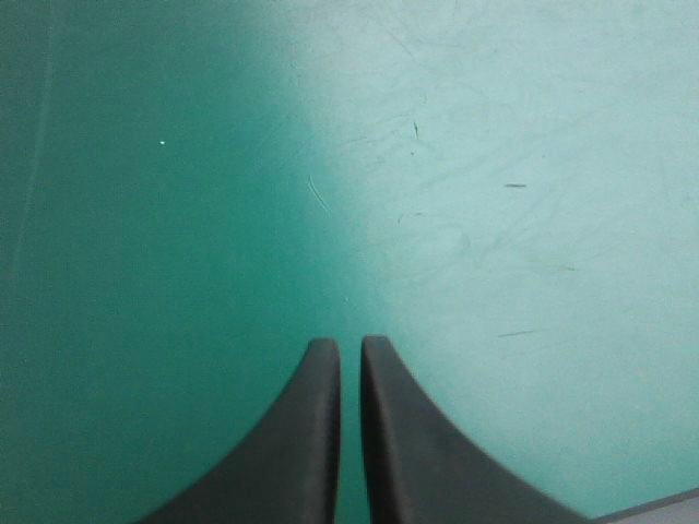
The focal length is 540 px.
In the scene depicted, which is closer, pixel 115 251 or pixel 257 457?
pixel 257 457

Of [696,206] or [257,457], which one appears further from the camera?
[696,206]

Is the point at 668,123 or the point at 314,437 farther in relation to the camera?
the point at 668,123

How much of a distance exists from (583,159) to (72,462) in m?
0.249

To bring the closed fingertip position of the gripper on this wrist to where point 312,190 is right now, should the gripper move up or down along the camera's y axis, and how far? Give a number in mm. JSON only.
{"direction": "up", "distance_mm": 52}

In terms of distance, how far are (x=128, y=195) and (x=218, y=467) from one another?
0.688 feet

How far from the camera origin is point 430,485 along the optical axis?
0.214 ft

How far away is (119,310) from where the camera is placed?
9.45 inches

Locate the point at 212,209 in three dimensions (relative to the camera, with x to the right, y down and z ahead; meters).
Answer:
(-0.061, -0.012, 0.249)

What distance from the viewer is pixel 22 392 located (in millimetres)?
234

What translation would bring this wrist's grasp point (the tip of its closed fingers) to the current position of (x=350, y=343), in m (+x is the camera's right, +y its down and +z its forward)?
(0.001, 0.014, 0.104)

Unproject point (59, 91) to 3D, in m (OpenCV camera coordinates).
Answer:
(-0.145, -0.073, 0.278)

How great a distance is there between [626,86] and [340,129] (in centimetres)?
12.8

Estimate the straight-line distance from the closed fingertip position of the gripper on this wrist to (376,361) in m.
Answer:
0.020

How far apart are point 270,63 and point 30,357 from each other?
6.84 inches

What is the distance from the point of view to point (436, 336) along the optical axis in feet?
0.725

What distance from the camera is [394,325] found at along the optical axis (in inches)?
8.82

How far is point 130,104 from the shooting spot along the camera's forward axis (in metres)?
0.271

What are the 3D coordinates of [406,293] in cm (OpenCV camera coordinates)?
(2.6, 2.4, 22.7)

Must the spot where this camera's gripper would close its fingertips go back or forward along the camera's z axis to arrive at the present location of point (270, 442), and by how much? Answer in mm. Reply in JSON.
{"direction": "back", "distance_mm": 43}

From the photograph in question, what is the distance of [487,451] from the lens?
20.7 cm

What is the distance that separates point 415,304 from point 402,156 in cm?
6.8

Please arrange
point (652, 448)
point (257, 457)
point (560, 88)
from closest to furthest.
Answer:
1. point (257, 457)
2. point (652, 448)
3. point (560, 88)

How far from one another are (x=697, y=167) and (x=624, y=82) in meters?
0.048

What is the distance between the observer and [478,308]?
22.2 cm

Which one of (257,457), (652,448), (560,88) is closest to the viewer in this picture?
(257,457)

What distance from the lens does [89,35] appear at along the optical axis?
0.286 metres
